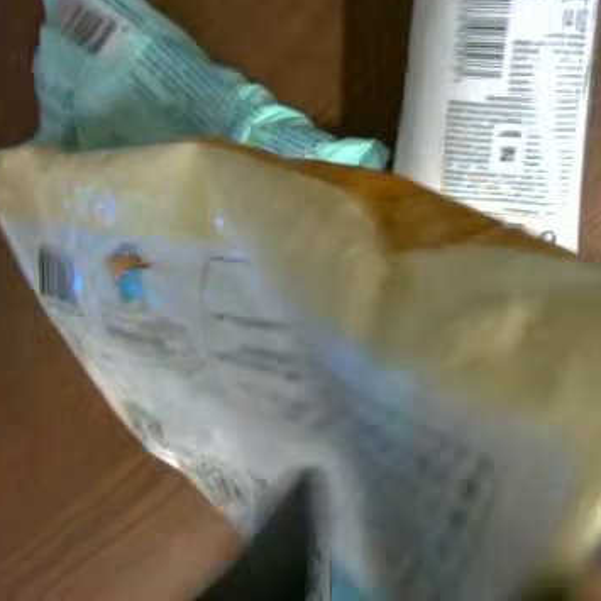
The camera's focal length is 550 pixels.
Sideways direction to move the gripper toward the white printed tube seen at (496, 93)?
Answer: right
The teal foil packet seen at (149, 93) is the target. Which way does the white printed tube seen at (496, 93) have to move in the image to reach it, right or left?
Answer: left
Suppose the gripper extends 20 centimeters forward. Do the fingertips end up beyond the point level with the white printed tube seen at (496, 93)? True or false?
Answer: True
